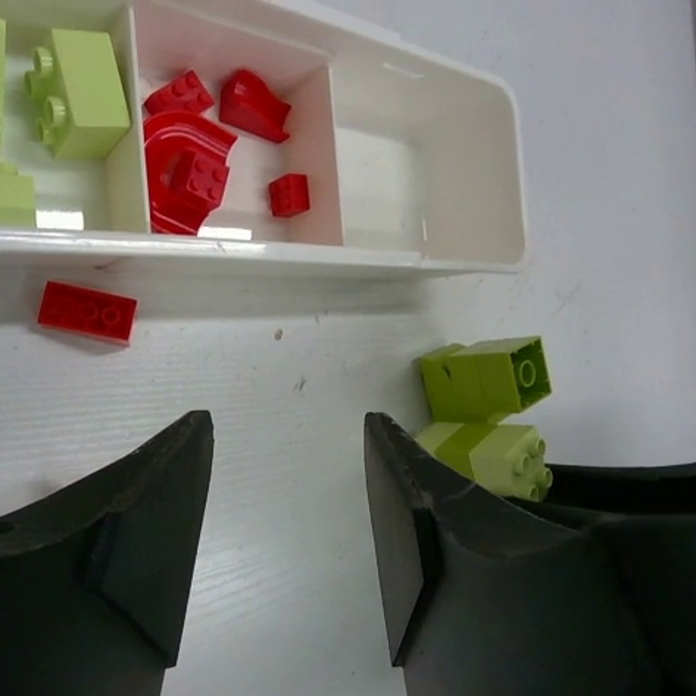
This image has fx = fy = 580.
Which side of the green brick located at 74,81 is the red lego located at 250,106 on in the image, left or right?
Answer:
Right
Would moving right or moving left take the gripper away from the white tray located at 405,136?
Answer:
Left
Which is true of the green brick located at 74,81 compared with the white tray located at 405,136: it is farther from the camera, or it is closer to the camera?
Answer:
Closer
